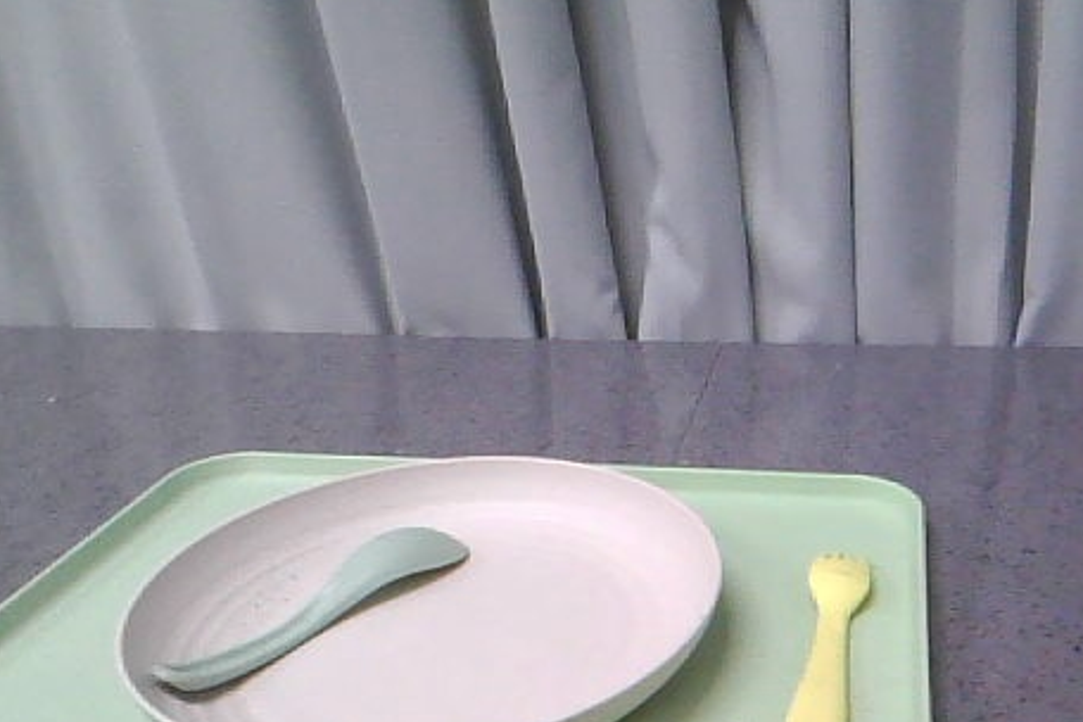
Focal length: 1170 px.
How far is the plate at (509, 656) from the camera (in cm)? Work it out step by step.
Physical span ≈ 21.4 cm
Edges: (127, 684), (721, 565)
Span in the image = sqrt((721 - 127)^2 + (684 - 565)^2) = 606 px
Depth = focal length * physical span / span in the image = 1170 * 21.4 / 606 = 41.3 cm
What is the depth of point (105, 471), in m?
0.628
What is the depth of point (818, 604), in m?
0.478
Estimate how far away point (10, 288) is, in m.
0.871
